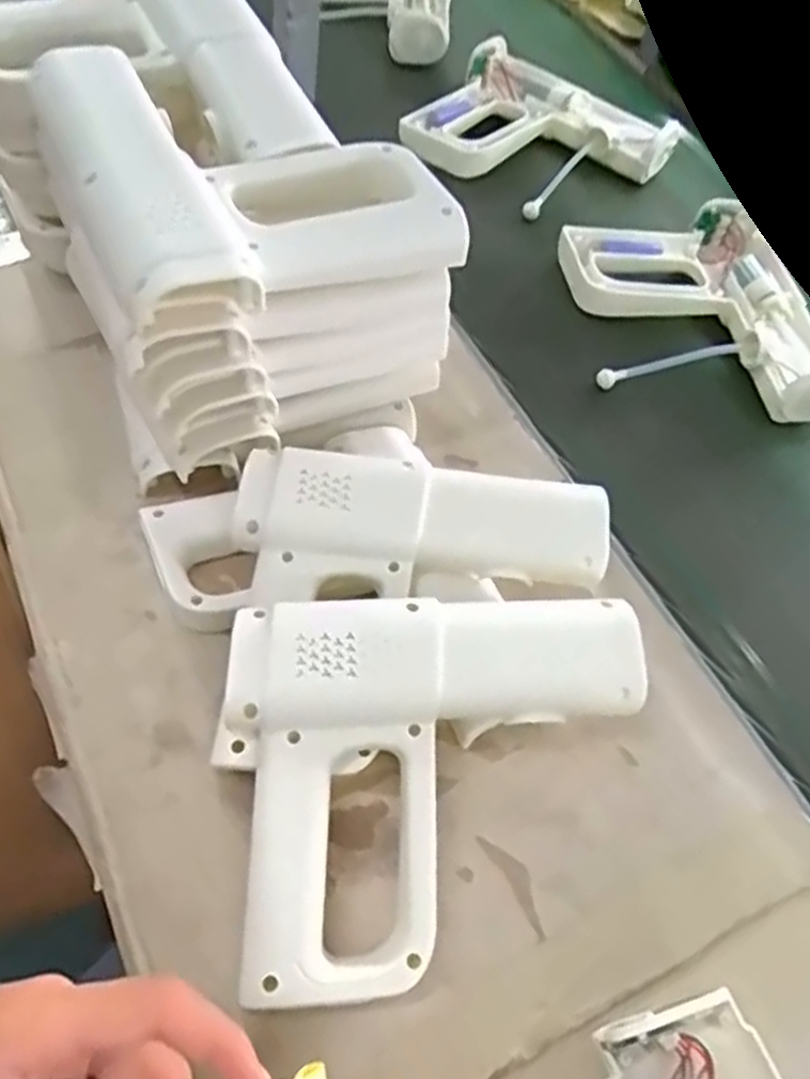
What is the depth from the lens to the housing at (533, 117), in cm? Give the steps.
Edges: (398, 128), (681, 136)
Real span across the view ≈ 26.7 cm
Span in the image = √((681 - 398)² + (136 - 128)²) = 283 px
Focal length ≈ 820 px
Distance from the camera = focal length × real span / span in the image = 820 × 26.7 / 283 = 77.4 cm
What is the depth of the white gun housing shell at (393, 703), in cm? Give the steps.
Edges: (224, 703), (646, 703)
Real span across the view ≈ 20.4 cm
Span in the image = 646 - 224 = 422 px
Distance from the camera = focal length × real span / span in the image = 820 × 20.4 / 422 = 39.6 cm
